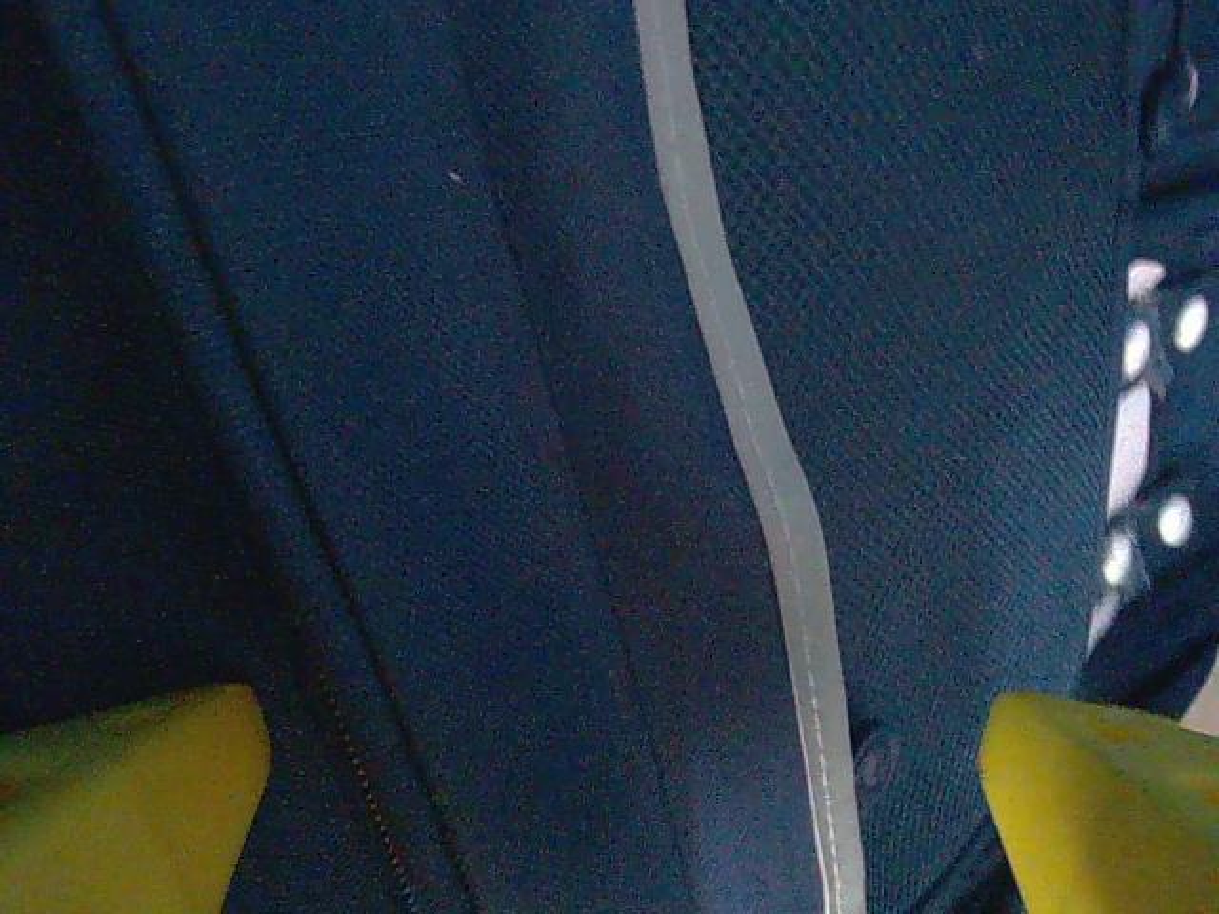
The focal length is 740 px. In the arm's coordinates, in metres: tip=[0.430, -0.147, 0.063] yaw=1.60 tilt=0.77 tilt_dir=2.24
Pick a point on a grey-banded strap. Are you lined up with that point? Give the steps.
Grey-banded strap: at (776, 480)
Spot straight below the gripper: (545, 688)
Error right in the image ≈ 0.039 m
Error up in the image ≈ 0.029 m
Image right, in the arm's axes = (cos(yaw), sin(yaw)) = (cos(1.60), sin(1.60)) = (-0.029, 1.000)
Image up, in the arm's axes = (-sin(yaw), cos(yaw)) = (-1.000, -0.029)
Move = error right × image right + error up × image up = 0.039 × (-0.029, 1.000) + 0.029 × (-1.000, -0.029) = (-0.030, 0.038) m
New position = tip + move = (0.430, -0.147) + (-0.030, 0.038) = (0.400, -0.109) m
Length of the move = √((-0.030)² + 0.038²) = 0.048 m
Lined up (within 0.02 m)? 0.048 ≥ 0.02, so no
